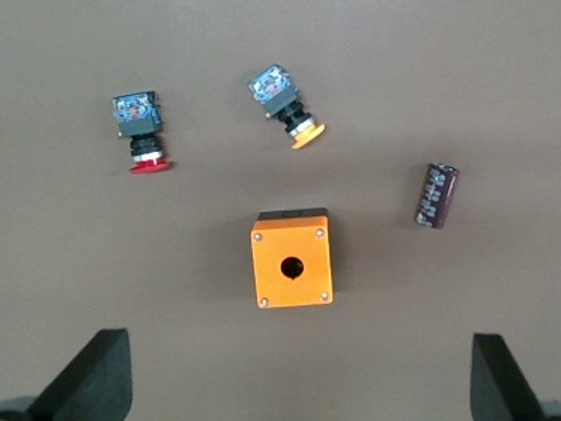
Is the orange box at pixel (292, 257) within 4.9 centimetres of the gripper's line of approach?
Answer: nope
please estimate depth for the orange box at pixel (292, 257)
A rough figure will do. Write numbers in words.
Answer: fifty-six centimetres
